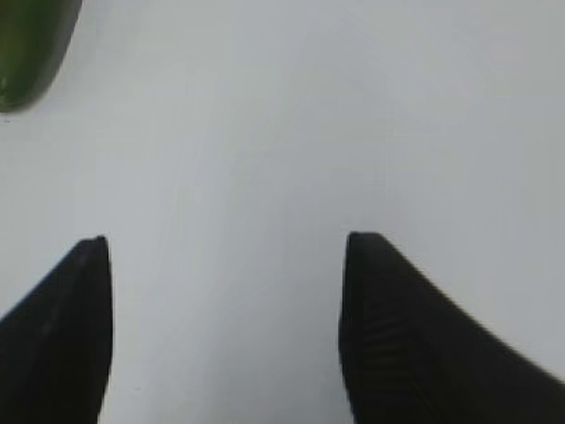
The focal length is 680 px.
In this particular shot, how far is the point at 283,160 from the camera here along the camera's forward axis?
39.1cm

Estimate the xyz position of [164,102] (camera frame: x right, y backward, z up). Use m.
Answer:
(-0.071, -0.405, 0.066)

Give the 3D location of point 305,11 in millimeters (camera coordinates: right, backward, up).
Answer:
(16, -445, 133)

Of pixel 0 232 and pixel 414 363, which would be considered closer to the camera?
pixel 414 363

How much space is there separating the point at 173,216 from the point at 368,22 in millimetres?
186

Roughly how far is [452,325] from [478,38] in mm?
387

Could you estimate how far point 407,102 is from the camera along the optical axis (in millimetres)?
415

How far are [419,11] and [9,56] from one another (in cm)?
26.2

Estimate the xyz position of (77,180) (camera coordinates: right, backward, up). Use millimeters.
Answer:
(-115, -377, 18)

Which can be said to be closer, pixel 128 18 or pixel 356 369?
pixel 356 369

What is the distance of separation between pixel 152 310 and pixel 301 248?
84 mm

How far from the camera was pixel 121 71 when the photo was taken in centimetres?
41.4

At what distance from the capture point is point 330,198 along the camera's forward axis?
1.252 feet

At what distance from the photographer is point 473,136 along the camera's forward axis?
40.6 cm

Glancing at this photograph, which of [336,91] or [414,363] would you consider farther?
[336,91]

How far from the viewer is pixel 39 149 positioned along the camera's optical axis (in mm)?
384

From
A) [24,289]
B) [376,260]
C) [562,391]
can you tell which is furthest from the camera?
[24,289]

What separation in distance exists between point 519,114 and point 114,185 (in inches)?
9.50

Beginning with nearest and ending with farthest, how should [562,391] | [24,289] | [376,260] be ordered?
1. [562,391]
2. [376,260]
3. [24,289]

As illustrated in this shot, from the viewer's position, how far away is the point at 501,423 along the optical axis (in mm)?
71

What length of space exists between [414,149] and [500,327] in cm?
10.7

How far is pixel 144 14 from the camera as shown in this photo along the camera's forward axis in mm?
437

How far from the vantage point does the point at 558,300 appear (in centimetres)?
36.3
